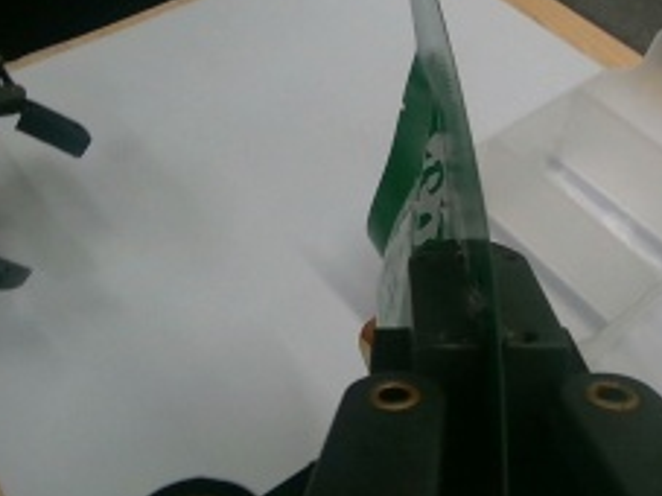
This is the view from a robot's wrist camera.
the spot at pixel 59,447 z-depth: 35.4 cm
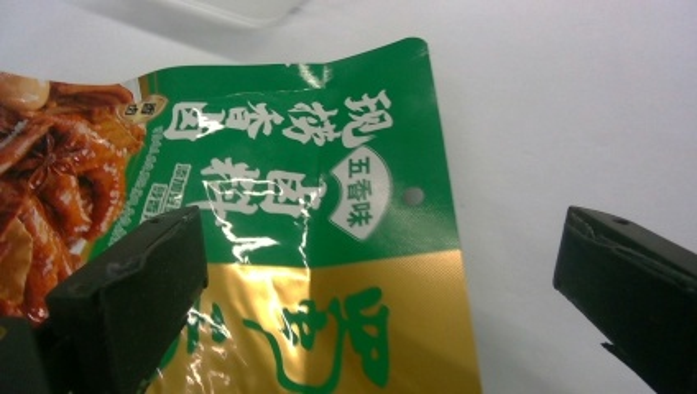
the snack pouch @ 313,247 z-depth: 13.2 cm
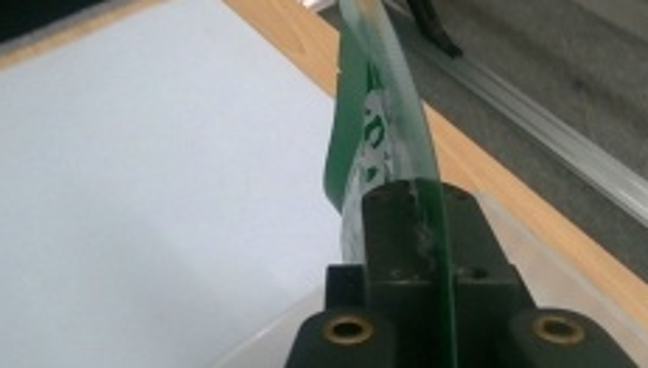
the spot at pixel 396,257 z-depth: 8.7 cm
